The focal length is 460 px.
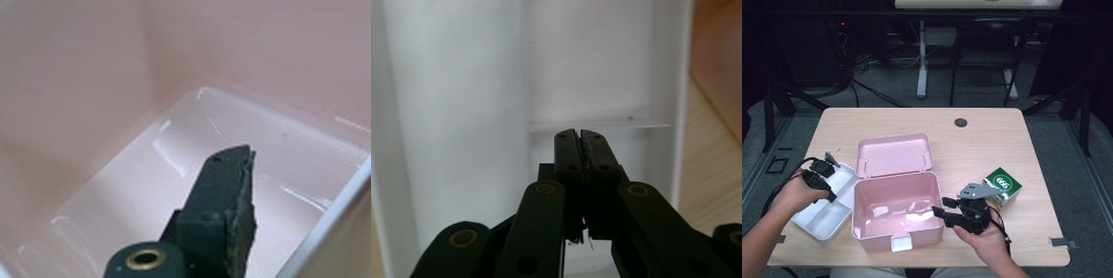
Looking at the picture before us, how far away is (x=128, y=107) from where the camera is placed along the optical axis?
12.14 inches

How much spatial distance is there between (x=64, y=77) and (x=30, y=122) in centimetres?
3.1

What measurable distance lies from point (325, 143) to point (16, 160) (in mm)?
174

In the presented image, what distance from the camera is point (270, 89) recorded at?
282 mm

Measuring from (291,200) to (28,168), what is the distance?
5.96 inches

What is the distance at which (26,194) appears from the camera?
287 mm

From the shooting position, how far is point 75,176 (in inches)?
11.81

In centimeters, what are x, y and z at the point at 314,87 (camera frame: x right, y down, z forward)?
(7.3, -2.9, 25.2)

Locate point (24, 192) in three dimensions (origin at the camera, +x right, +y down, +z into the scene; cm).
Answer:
(-8.9, 3.1, 28.7)

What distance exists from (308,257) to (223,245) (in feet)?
0.063

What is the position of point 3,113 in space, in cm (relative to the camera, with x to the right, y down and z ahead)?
(-9.4, -1.3, 27.2)

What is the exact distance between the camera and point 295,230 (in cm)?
22.5

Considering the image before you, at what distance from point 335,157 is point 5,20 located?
0.611 ft

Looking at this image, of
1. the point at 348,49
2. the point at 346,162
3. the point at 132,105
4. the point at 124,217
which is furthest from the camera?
the point at 132,105

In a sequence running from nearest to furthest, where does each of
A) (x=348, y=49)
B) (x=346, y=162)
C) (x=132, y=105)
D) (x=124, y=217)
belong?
(x=348, y=49) < (x=346, y=162) < (x=124, y=217) < (x=132, y=105)

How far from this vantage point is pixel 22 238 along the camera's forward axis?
11.18 inches

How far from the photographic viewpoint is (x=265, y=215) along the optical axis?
0.781ft

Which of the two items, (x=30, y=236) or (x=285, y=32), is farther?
(x=30, y=236)

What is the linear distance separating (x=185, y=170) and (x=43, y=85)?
0.091 m

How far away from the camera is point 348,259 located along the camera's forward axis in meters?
0.095

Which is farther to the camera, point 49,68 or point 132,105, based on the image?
point 132,105

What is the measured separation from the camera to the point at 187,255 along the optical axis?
7.4cm

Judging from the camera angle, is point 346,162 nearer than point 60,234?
Yes
